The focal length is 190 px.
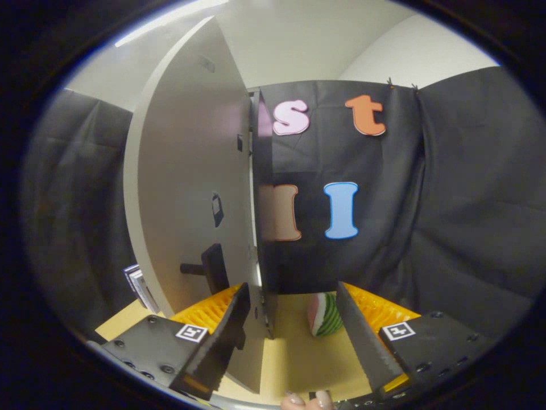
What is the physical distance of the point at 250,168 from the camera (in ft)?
1.452

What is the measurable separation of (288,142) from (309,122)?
151 mm

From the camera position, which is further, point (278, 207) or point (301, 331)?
point (278, 207)

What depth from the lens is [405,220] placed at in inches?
28.02

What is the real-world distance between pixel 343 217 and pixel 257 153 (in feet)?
1.837

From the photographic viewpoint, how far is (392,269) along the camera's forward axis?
779 mm

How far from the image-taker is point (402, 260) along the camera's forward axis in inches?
29.59

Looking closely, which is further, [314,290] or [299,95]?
[314,290]

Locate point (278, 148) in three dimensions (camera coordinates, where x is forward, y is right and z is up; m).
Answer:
(0.853, 0.022, 0.306)

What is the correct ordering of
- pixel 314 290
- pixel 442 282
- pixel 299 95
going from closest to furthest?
pixel 442 282 → pixel 299 95 → pixel 314 290

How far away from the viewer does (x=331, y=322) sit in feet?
1.683

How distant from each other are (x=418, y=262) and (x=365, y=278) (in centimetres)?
30.1

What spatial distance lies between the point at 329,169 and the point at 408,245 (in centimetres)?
58.7

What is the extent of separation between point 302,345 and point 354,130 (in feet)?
3.430

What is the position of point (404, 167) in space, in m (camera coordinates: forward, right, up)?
(0.664, 0.572, 0.203)

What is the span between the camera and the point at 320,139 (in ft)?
2.588

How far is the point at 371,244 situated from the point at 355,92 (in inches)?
34.29

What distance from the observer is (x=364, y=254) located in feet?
2.615

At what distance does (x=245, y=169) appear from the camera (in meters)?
0.400

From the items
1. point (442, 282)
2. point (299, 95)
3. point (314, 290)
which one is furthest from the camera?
point (314, 290)

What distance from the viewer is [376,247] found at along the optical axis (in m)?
0.770

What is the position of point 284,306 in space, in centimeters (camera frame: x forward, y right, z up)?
(73.2, 3.5, -52.5)
